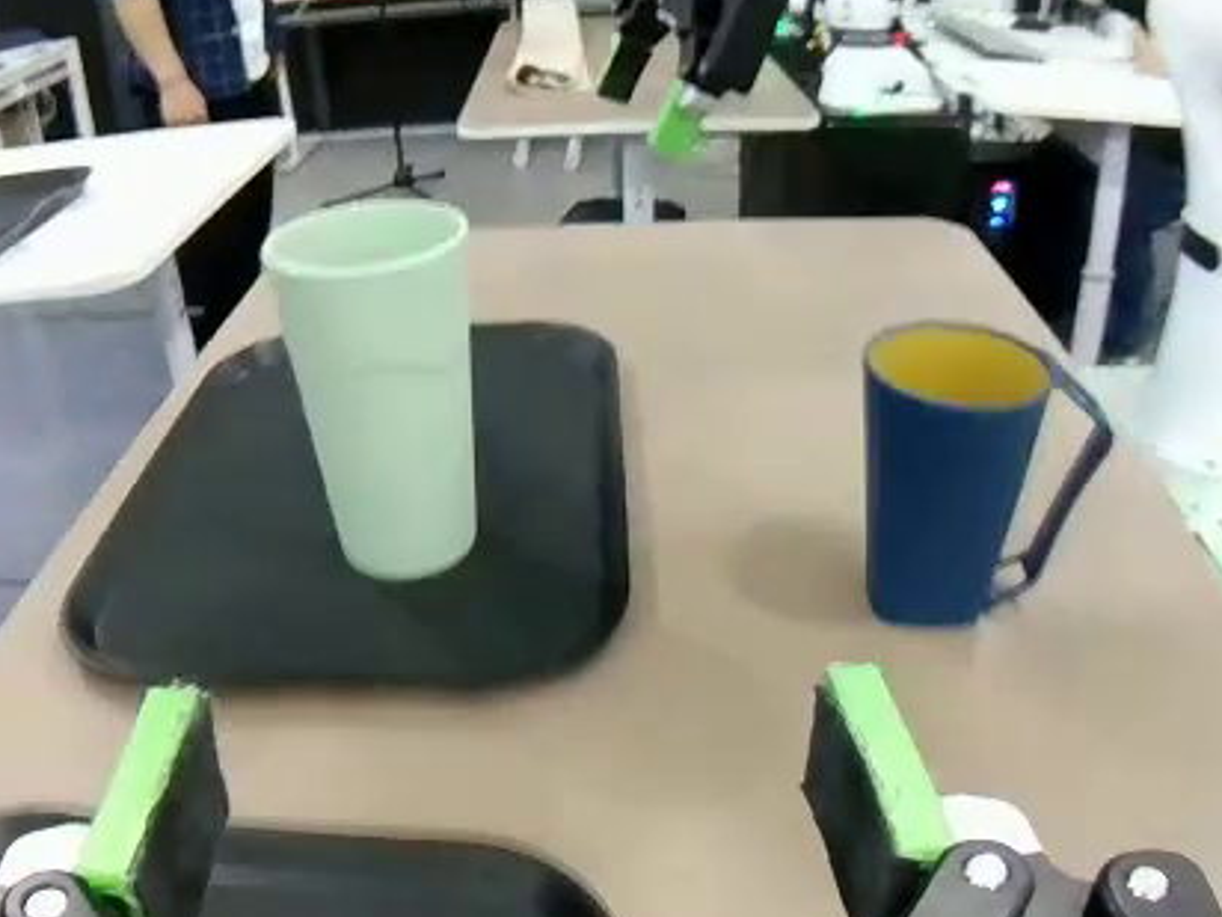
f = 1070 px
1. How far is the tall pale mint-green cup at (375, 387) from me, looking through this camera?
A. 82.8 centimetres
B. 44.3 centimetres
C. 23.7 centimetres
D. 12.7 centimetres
B
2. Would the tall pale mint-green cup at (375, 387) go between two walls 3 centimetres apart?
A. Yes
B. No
B
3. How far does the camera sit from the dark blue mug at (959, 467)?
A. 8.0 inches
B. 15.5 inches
B
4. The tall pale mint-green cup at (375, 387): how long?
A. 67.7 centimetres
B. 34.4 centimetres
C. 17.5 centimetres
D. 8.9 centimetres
C
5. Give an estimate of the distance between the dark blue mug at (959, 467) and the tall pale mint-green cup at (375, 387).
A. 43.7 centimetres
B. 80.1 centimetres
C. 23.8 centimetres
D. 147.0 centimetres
C
